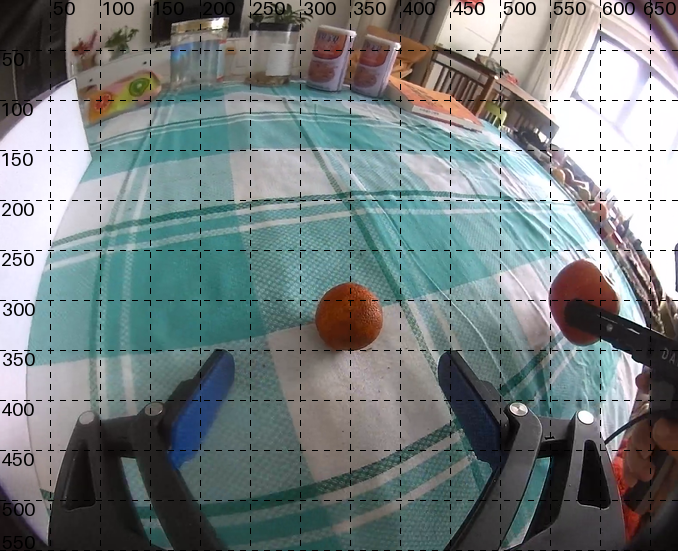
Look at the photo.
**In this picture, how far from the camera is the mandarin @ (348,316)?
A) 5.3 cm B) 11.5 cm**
B

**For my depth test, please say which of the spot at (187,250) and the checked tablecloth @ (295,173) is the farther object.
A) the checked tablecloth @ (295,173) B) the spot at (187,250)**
A

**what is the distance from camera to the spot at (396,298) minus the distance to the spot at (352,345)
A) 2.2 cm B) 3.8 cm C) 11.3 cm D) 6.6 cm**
B

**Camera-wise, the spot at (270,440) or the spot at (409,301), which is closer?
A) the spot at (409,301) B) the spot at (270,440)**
B

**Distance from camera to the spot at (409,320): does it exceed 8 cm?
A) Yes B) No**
A

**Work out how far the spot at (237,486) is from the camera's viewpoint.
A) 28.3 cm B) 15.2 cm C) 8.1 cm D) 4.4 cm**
C

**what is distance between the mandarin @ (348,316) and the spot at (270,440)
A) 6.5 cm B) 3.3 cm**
A

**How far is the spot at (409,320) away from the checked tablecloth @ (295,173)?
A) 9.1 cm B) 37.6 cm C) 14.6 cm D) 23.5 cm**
C

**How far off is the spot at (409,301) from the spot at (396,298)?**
1.0 cm

